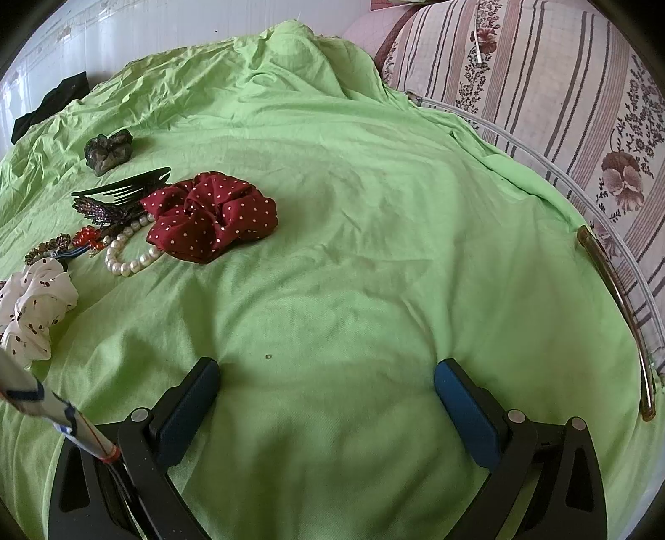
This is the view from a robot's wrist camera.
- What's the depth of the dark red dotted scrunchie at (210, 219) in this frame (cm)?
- Approximately 13.1 cm.
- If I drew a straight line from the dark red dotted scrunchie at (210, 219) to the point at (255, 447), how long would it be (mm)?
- Roughly 116 mm.
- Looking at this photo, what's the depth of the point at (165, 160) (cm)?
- 26.5 cm.
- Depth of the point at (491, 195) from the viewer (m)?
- I'd say 0.206 m.
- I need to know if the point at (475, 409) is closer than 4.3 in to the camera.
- yes
